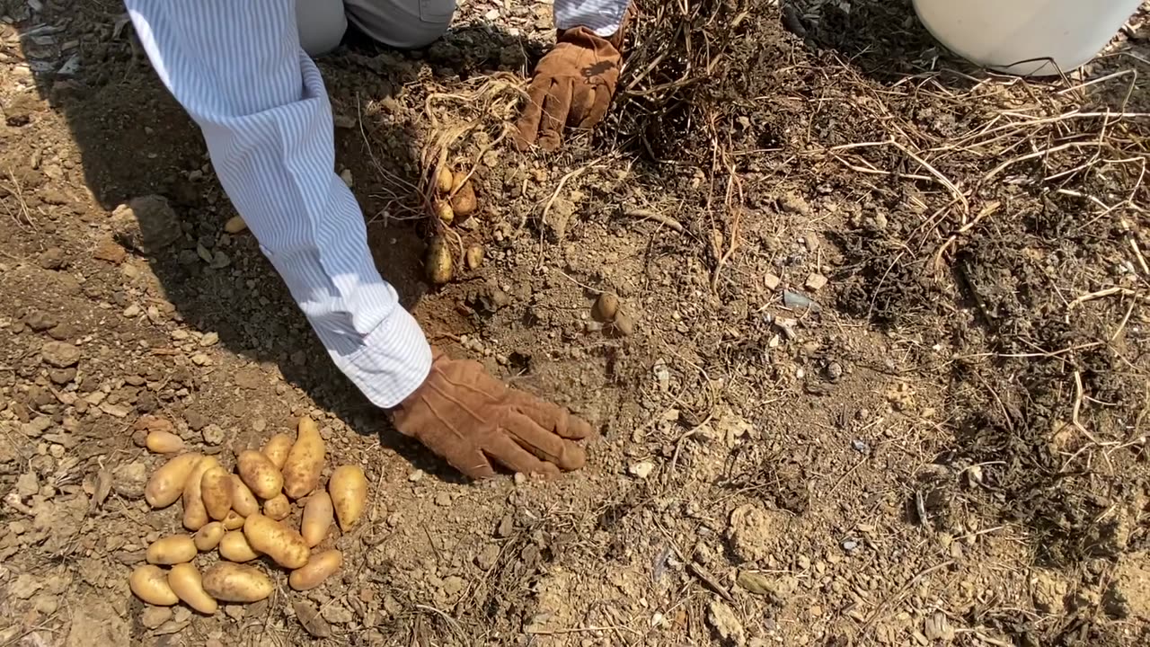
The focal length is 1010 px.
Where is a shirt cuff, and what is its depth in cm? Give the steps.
Pixel: (389, 360)
Endpoints: (362, 390), (419, 324)
Size in the image = √((419 - 362)² + (390 - 324)²) = 87 px
Actual size ≈ 8.2 cm
Depth = focal length × actual size / size in the image = 1010 × 8.2 / 87 = 95.2 cm
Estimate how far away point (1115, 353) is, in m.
1.031
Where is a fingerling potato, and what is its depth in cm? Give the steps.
Pixel: (304, 459)
Endpoints: (296, 498), (312, 419)
Size in the image = √((312 - 296)² + (498 - 419)²) = 81 px
Actual size ≈ 7.9 cm
Depth = focal length × actual size / size in the image = 1010 × 7.9 / 81 = 98.5 cm
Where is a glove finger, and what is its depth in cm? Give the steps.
Pixel: (544, 442)
Endpoints: (504, 419), (582, 465)
Size in the image = √((582 - 504)² + (465 - 419)²) = 91 px
Actual size ≈ 9.1 cm
Depth = focal length × actual size / size in the image = 1010 × 9.1 / 91 = 101.0 cm
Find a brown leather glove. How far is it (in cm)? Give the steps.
Pixel: (489, 422)
Endpoints: (409, 397), (586, 457)
Size in the image = √((586 - 409)² + (457 - 397)²) = 187 px
Actual size ≈ 18.7 cm
Depth = focal length × actual size / size in the image = 1010 × 18.7 / 187 = 101.0 cm
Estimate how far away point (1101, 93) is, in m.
1.225
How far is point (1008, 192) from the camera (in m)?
1.132
